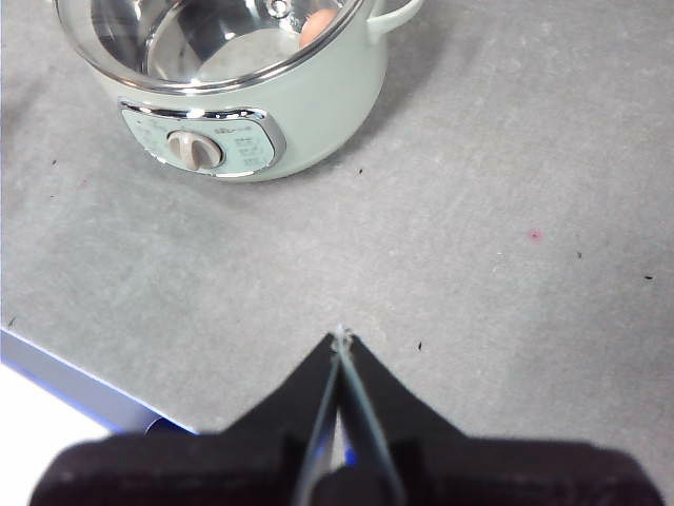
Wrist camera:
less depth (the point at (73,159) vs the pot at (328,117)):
pot at (328,117)
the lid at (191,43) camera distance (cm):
45.3
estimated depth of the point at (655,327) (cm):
35.8
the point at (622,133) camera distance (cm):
41.8
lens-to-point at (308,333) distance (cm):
38.3
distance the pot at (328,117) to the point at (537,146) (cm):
19.2
